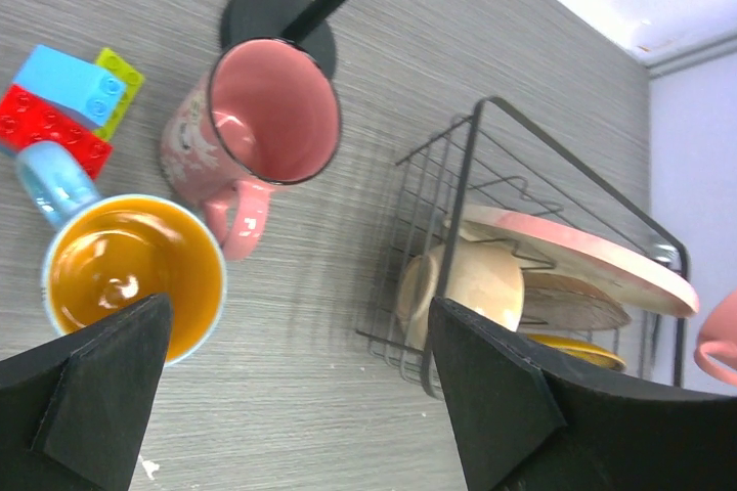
If this image were split down the middle into two tiles, which tile would lack the part of the large pink-and-cream plate at <597, 261>, right or left? left
With the camera turning leftward, would whatever is at the centre of the current view leave the shot later or earlier than the large pink-and-cream plate at <597, 261>? later
A card covers exactly one half of the image, left or right. Which half must it be if the pink mug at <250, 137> is showing? right
Pushing the pink mug rightward: does that bring it nearer the image centre? yes
